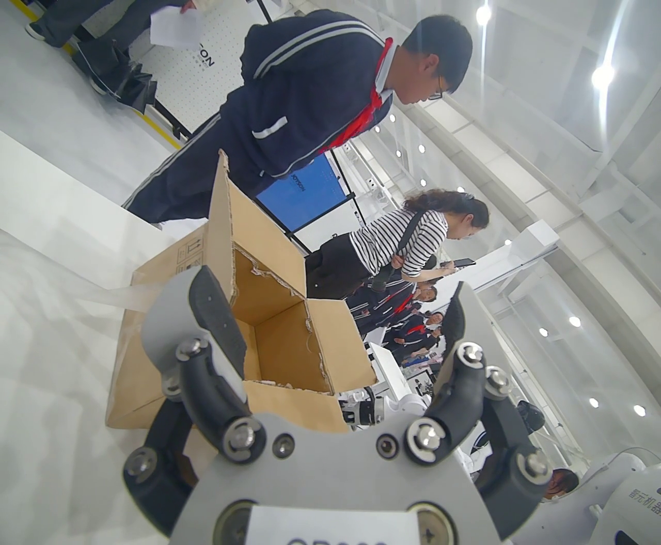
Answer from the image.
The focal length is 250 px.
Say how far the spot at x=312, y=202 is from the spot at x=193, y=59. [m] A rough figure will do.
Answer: ~1.96 metres
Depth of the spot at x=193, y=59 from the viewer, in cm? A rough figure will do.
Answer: ~170 centimetres
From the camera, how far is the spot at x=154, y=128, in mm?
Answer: ~1840 millimetres
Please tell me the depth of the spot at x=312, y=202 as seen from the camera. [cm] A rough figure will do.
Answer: ~342 centimetres
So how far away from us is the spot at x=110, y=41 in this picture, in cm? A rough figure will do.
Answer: ~139 centimetres
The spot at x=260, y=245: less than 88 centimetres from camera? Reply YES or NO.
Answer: YES
